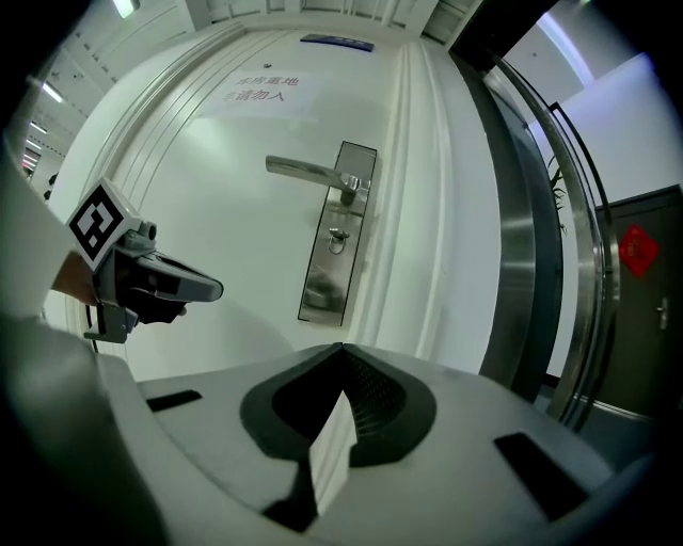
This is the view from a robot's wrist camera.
The range from the camera to the handle near (304, 170) is 7.4 inches.
The actual distance between point (311, 254) and point (244, 283) is close to 4.6 inches.
From the key near (338, 240) to point (400, 231) it is 3.8 inches.
